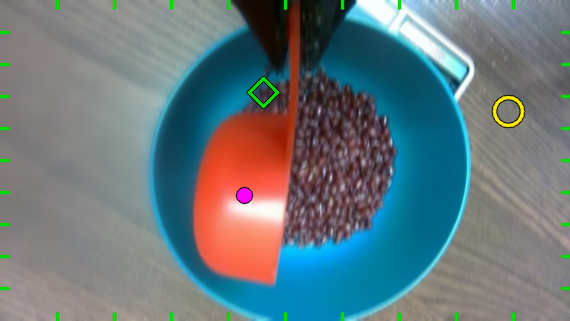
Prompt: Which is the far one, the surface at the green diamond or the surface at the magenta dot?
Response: surface at the green diamond

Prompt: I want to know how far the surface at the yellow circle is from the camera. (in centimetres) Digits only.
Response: 25.0

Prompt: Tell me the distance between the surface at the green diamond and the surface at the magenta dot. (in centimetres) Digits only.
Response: 11.4

